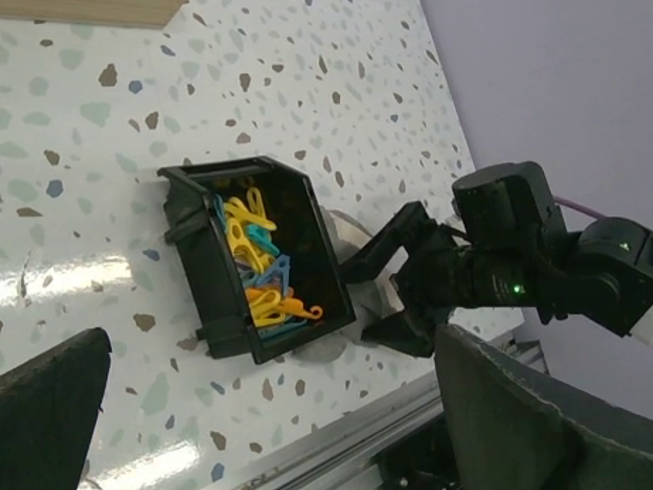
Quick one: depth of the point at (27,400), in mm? around 100 millimetres
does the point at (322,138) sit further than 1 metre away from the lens nope
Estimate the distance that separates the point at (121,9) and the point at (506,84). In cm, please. around 57.8 centimetres
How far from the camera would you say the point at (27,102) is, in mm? around 431 millimetres
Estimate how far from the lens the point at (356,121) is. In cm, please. around 71.1 centimetres
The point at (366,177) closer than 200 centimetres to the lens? yep
